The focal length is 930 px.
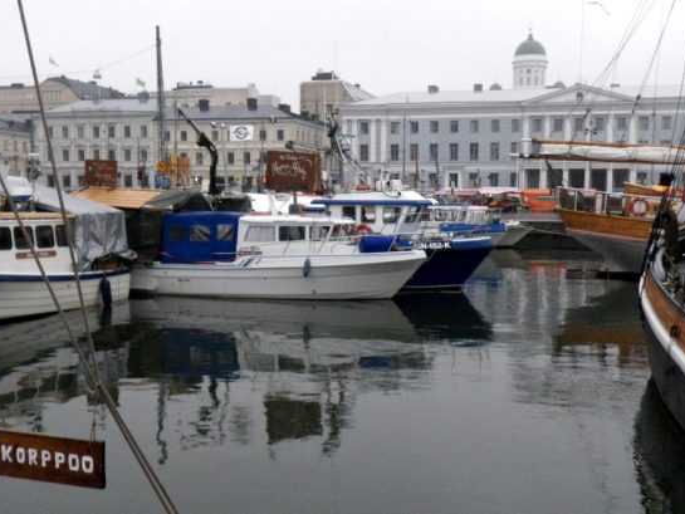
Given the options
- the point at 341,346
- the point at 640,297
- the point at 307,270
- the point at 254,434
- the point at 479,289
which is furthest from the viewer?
the point at 479,289

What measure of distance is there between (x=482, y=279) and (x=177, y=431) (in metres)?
24.0

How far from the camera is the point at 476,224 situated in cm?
4204

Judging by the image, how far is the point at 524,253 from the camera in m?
51.3

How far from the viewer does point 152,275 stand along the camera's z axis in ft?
95.4

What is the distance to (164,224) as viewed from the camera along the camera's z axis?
29.1m

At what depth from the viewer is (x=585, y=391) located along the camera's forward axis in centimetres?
1651

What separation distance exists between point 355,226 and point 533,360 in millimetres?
12063

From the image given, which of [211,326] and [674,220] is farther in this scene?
[211,326]

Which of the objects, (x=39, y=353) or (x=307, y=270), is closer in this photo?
(x=39, y=353)

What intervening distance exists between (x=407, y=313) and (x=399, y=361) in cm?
708

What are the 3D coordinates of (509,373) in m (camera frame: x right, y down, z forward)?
(3.29, 2.30, 18.16)

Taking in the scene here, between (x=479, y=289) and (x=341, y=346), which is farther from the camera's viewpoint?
(x=479, y=289)

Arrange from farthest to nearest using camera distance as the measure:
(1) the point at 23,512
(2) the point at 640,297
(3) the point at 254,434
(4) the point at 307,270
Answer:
1. (4) the point at 307,270
2. (2) the point at 640,297
3. (3) the point at 254,434
4. (1) the point at 23,512

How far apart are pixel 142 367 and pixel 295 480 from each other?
7883 mm

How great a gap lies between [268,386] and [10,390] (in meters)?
4.60

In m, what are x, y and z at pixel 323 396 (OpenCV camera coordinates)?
(-0.33, 2.43, 16.13)

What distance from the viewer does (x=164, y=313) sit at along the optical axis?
85.7 ft

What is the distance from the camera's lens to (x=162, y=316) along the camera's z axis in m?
25.7

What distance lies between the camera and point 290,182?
3521 cm

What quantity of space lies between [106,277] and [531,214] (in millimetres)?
46282

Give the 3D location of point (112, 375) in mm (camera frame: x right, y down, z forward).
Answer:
(-4456, 2289, 17962)

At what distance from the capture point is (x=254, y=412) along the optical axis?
49.3 ft
